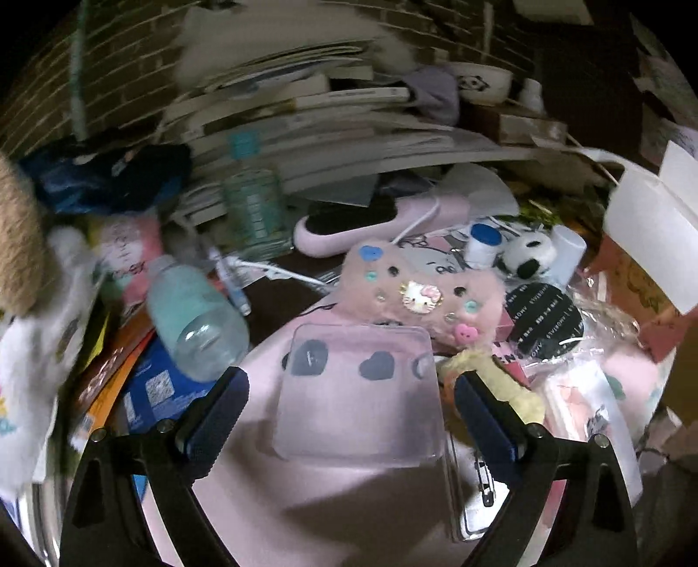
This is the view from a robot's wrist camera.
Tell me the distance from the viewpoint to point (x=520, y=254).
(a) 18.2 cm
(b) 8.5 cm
a
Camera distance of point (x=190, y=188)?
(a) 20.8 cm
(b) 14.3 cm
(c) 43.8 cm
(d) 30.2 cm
a
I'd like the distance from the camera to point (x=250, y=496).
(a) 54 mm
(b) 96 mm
b
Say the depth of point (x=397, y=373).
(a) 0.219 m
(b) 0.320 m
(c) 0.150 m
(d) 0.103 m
c
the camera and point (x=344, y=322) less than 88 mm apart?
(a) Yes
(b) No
b
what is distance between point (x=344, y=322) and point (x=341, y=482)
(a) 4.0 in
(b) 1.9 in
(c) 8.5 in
a
